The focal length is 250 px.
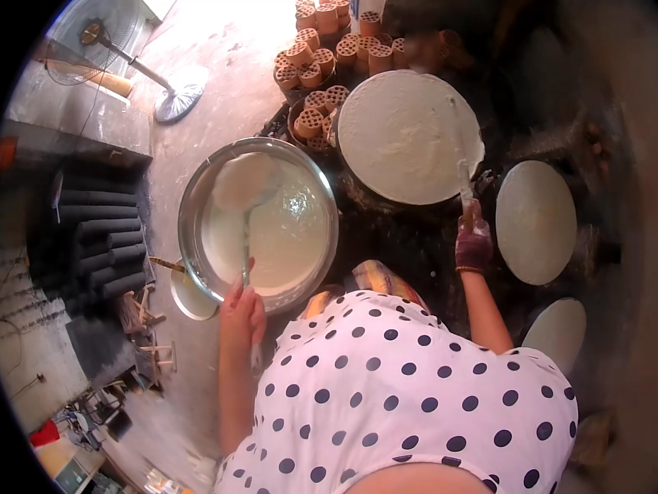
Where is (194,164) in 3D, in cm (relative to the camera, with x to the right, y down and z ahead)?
(-89.4, -53.7, 142.2)

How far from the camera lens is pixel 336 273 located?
1.465 metres

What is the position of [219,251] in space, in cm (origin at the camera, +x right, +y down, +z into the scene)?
(-41.2, 1.4, 88.5)

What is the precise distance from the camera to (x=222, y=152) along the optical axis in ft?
2.350

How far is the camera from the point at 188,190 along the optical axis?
2.392ft

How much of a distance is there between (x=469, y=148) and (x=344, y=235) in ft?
3.051

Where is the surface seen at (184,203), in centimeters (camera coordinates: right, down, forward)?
(-48.6, -14.4, 73.5)

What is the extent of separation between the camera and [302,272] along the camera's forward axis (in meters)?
0.839

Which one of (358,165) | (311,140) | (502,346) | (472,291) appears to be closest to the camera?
(502,346)

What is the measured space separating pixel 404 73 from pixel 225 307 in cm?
69.0

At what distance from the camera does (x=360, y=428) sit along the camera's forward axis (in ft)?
0.659

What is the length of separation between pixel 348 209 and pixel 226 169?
111.8 cm

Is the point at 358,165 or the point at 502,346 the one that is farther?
the point at 358,165

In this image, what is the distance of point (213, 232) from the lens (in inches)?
34.55

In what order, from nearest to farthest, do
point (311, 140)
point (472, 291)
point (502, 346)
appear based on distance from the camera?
point (502, 346) → point (472, 291) → point (311, 140)

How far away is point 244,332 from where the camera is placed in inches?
13.55

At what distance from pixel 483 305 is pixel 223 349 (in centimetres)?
47.6

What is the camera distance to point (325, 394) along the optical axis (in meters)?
0.236

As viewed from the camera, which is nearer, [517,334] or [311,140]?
[517,334]

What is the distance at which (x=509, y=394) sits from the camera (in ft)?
0.527

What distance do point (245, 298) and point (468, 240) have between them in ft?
1.407

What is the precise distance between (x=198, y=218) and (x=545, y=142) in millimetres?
1307
